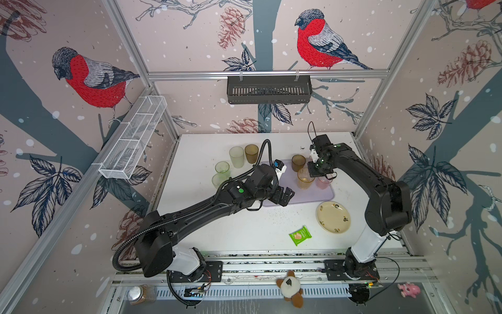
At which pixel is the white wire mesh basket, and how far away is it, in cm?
(120, 163), 70.5 cm
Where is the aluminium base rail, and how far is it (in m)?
(215, 263), 0.760 m
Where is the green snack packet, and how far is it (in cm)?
(302, 234), 82.2 cm
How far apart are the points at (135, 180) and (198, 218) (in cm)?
59.3
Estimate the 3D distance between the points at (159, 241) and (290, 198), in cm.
44.5
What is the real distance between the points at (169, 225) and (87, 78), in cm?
60.5
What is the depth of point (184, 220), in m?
0.45
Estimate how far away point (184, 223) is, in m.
0.44
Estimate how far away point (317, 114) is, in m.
1.17
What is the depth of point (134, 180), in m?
0.88
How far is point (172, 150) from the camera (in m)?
1.22
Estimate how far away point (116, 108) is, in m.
0.77
